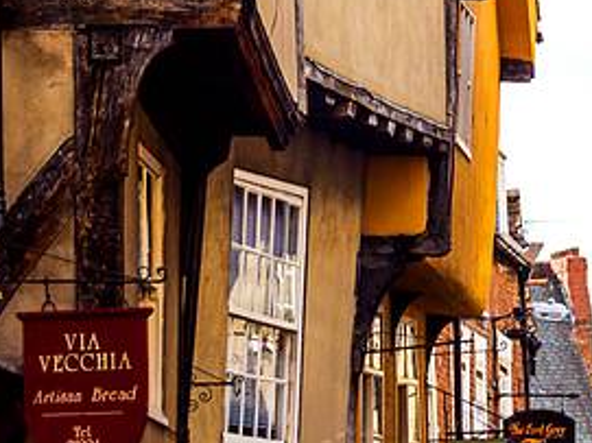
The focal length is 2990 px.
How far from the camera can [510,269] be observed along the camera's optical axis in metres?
50.4

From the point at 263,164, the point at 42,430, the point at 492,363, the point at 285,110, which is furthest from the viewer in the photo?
the point at 492,363

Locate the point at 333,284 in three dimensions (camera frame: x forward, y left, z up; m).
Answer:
(22.99, -0.29, -0.49)

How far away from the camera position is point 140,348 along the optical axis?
14.5 metres

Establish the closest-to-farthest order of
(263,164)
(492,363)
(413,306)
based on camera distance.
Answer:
(263,164) → (413,306) → (492,363)

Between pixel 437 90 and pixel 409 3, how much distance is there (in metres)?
0.83

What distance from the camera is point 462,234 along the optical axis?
2708 centimetres

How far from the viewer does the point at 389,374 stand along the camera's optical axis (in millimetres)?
28509

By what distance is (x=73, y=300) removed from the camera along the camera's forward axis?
626 inches

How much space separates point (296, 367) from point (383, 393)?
6.38 m

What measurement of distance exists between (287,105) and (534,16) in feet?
50.1

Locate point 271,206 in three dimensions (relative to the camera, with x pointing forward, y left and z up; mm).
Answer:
(21928, 176, 112)

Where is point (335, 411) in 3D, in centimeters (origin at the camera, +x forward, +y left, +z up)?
(2320, -31, -147)

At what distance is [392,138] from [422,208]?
3.66 feet

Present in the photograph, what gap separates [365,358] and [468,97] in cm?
258

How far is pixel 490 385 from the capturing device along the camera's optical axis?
1952 inches

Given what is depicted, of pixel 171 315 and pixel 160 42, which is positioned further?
pixel 171 315

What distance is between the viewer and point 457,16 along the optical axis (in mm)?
24973

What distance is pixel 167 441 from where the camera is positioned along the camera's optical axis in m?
18.6

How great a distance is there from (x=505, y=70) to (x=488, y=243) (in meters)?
4.12

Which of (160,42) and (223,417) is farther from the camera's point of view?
(223,417)

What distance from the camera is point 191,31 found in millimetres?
15874

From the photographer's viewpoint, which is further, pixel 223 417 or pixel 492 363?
pixel 492 363
